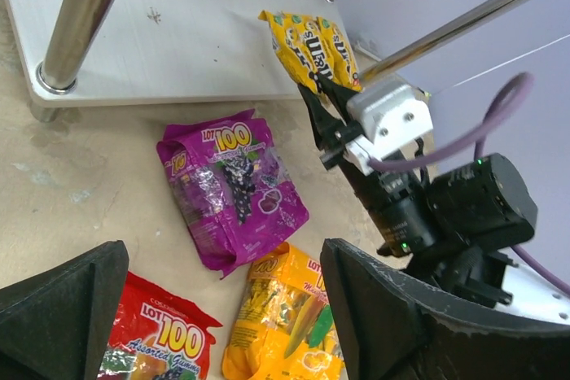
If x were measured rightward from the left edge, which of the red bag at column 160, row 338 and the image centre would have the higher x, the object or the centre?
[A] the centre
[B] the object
[A]
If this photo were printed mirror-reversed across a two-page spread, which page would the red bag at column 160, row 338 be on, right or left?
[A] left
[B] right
[B]
